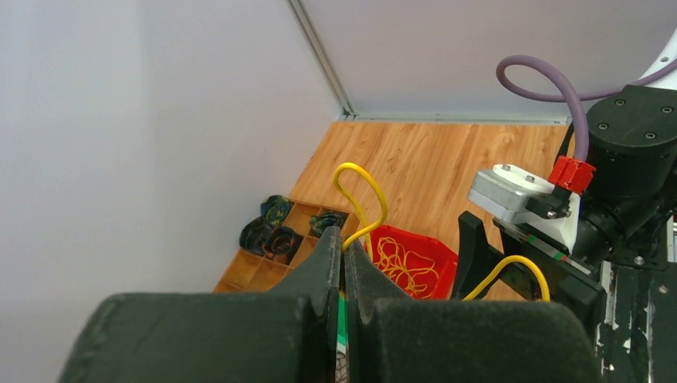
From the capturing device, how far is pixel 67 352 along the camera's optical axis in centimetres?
59.0

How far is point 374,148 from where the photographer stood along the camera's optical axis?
97.8cm

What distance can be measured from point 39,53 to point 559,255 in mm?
712

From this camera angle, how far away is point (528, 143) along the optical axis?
78.6 centimetres

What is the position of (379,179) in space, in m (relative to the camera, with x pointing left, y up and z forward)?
(-0.091, 0.039, 0.898)

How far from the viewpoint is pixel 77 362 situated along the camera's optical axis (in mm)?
31

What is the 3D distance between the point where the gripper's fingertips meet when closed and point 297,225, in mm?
732

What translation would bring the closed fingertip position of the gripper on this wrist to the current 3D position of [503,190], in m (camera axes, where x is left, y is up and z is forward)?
(-0.104, 0.022, 0.075)

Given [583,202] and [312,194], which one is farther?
[312,194]

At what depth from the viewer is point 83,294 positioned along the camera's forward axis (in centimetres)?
59.9

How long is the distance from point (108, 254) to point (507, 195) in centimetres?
68.0

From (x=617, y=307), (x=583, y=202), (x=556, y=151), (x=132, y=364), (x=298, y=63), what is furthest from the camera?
(x=298, y=63)

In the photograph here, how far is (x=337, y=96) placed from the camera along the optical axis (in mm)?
1116

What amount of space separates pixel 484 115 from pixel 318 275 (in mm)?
968

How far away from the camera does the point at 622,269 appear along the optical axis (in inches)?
22.29

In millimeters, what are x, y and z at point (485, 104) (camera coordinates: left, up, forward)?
(-380, 245, 924)

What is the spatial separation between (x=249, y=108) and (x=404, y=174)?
41.8 cm

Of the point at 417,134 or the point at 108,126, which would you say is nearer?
the point at 108,126

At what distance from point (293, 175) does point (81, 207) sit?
1.721 ft

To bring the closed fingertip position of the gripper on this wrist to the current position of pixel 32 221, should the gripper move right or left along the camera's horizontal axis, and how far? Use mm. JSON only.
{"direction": "left", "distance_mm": 484}

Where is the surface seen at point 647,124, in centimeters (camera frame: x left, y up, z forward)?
(-20.3, 4.7, 22.9)

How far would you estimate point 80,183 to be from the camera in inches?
22.60

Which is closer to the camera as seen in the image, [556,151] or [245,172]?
[556,151]

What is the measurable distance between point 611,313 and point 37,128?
3.071ft

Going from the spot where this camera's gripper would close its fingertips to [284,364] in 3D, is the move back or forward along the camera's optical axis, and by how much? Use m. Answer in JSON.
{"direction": "back", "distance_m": 0.117}

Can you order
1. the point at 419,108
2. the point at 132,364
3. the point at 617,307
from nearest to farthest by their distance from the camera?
1. the point at 132,364
2. the point at 617,307
3. the point at 419,108

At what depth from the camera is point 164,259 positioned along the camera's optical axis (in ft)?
2.34
